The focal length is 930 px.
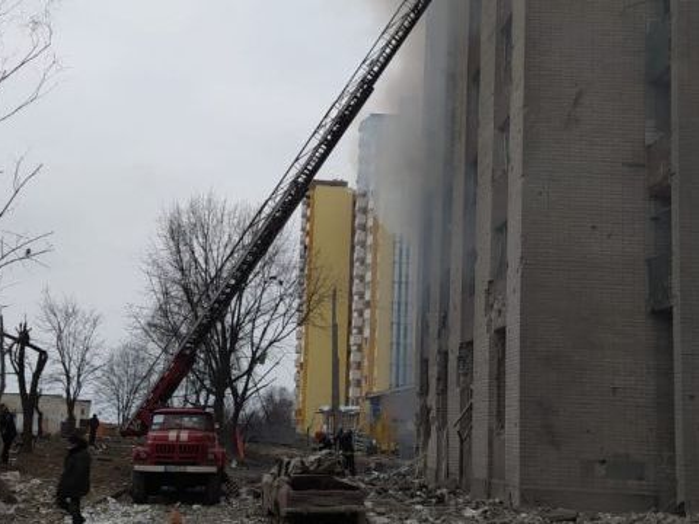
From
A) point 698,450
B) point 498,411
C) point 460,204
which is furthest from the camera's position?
point 460,204

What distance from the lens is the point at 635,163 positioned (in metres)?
17.0

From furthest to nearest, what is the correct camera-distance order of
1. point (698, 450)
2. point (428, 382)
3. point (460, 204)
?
point (428, 382) → point (460, 204) → point (698, 450)

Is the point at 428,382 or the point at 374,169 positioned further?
the point at 374,169

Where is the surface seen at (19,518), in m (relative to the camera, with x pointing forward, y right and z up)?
(14.11, -5.06, -3.95)

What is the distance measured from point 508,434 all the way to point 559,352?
1802mm

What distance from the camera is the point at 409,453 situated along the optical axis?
1690 inches

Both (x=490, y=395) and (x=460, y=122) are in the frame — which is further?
(x=460, y=122)

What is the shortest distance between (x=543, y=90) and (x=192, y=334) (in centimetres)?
1078

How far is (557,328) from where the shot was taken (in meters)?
16.5

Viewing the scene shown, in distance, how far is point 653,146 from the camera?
660 inches

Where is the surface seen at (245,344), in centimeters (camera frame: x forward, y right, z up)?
(3704, -416, -329)

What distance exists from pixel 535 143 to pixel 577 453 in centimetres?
559

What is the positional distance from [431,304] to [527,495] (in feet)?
36.6

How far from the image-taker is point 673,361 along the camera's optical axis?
52.6 ft

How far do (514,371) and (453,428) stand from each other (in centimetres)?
588

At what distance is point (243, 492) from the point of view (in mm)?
21119

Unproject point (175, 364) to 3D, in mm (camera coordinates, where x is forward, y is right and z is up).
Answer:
(23414, -4409, -2602)

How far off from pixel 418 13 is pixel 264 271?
50.2ft

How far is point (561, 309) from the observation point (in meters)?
16.6

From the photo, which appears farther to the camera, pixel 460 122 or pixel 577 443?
pixel 460 122

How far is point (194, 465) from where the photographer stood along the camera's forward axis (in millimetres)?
18346

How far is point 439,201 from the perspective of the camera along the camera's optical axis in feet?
88.0
